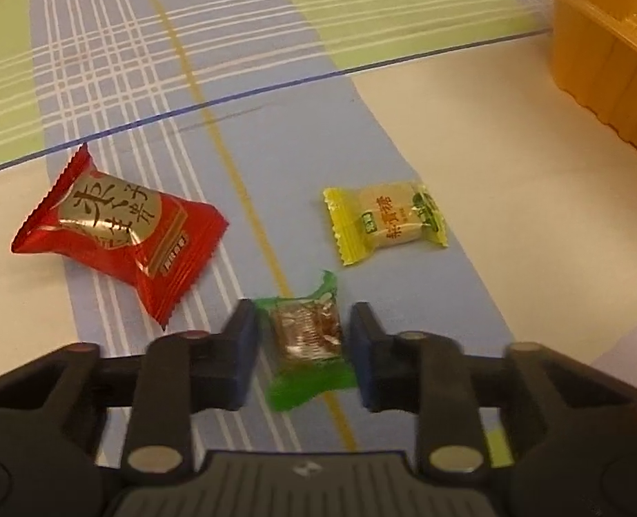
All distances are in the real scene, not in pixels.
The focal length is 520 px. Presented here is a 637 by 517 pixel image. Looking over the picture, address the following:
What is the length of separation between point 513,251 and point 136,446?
0.560 feet

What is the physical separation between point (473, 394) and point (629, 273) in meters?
0.161

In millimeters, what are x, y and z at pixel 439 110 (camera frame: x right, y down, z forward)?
(58, -70, 234)

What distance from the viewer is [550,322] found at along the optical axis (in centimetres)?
18.4

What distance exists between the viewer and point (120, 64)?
23.1 centimetres

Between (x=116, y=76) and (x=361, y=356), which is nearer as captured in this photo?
(x=361, y=356)

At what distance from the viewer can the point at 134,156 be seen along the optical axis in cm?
20.5

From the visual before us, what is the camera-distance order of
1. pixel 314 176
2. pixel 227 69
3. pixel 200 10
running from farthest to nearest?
pixel 200 10
pixel 227 69
pixel 314 176

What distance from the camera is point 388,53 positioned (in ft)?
0.826

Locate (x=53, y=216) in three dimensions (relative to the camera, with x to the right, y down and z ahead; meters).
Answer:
(-0.087, -0.012, 0.154)

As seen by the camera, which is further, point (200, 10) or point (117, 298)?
point (200, 10)

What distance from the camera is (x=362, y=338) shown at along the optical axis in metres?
0.118

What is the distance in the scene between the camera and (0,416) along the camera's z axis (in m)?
0.065

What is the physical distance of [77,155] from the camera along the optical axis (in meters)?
0.175

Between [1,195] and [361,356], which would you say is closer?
[361,356]

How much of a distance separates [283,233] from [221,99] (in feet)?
0.250

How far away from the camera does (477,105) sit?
23.9 centimetres

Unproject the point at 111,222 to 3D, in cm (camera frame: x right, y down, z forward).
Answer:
(-6.6, -1.0, 15.6)

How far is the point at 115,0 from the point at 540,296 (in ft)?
0.898

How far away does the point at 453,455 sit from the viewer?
0.214 ft

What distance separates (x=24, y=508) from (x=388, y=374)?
0.071 metres

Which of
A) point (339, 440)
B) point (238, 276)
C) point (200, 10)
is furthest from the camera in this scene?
point (200, 10)

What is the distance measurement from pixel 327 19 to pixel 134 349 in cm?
20.0
